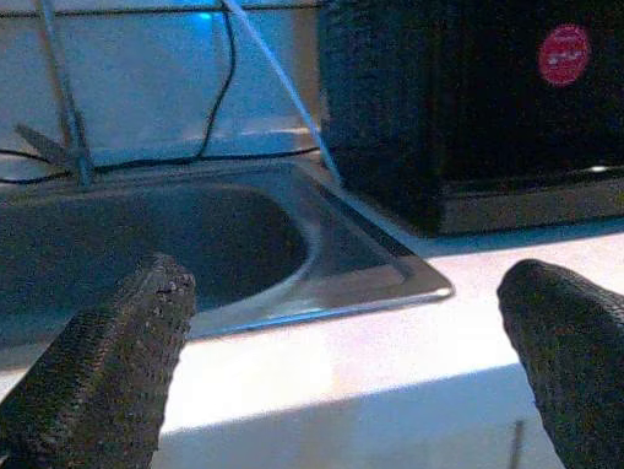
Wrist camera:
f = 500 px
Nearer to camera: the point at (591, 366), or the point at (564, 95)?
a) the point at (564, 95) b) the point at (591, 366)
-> b
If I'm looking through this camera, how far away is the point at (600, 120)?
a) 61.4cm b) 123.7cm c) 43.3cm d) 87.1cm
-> c
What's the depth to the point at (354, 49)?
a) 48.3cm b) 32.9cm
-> a
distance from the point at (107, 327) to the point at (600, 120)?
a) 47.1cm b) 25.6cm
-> a
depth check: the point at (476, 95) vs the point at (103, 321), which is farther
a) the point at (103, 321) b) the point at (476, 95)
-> b
